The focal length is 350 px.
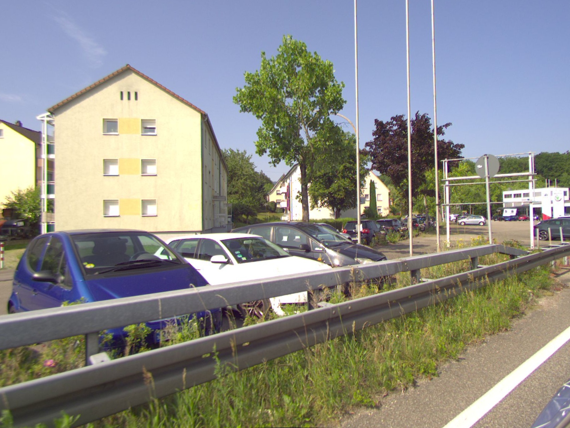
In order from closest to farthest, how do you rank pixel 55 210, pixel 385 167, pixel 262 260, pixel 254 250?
pixel 262 260 < pixel 254 250 < pixel 55 210 < pixel 385 167

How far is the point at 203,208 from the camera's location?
25.1 metres

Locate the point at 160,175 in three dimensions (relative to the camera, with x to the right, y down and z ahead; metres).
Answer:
(-8.27, -2.47, 23.69)

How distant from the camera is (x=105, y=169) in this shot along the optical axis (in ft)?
77.3

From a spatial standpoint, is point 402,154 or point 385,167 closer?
point 402,154

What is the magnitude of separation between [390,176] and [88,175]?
21937 mm

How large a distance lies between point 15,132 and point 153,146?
37.6 meters

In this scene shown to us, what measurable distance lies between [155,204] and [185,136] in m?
4.88

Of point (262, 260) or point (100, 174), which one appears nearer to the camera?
point (262, 260)

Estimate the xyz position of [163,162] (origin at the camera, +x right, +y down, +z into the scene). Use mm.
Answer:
(-8106, -3296, 23711)

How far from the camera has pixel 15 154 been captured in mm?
48292

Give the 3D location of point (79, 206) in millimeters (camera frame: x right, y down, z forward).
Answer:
(-13283, -460, 23146)

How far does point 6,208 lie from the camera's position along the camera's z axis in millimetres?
32131

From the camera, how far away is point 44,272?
4.65 m

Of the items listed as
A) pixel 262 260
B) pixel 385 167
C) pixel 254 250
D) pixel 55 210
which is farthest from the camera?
pixel 385 167

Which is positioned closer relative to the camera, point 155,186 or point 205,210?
point 155,186

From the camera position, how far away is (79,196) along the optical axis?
23.1 metres

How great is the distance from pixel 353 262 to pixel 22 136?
56262 millimetres

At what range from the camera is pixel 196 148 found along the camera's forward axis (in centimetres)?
2396

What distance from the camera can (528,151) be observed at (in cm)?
1587

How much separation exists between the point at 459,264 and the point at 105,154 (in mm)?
23140

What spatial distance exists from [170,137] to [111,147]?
382cm

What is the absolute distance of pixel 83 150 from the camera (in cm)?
2320
